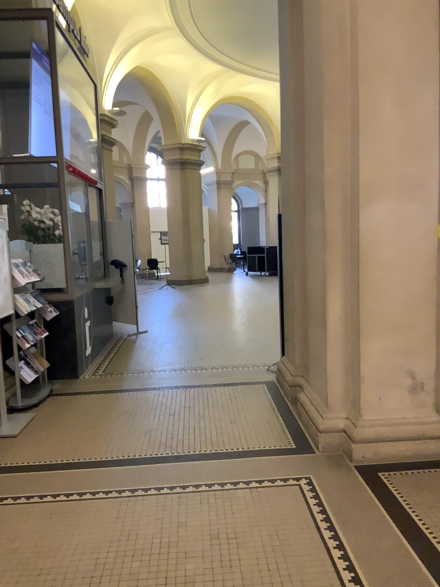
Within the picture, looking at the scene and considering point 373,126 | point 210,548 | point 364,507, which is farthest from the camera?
point 373,126

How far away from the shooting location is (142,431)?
3932mm

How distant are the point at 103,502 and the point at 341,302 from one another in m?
2.00

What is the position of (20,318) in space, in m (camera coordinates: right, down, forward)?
(-1.88, 0.30, 4.61)

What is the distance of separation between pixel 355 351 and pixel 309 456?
32.0 inches

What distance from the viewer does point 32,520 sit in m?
2.74

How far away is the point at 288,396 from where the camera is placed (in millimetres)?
4402

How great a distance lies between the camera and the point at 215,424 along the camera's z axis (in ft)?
13.2

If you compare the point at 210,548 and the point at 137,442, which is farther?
the point at 137,442

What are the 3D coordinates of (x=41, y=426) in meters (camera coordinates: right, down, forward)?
(-1.49, 1.17, 4.06)

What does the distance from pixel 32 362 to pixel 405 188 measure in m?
3.64

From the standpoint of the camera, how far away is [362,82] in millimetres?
3160

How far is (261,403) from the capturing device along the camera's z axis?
4.48 meters

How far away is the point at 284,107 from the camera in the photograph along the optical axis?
409 cm

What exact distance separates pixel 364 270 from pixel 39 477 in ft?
8.44

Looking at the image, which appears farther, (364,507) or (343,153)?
(343,153)

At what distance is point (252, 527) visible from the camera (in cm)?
258

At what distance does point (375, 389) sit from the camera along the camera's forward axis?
336cm

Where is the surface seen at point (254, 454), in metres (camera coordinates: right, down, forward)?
(0.25, 1.19, 3.47)

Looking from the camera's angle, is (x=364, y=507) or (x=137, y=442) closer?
(x=364, y=507)

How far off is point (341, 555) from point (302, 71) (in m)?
3.31

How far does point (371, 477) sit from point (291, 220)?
2.38 metres

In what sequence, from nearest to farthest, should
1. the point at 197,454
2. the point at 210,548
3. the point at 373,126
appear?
the point at 210,548 < the point at 373,126 < the point at 197,454
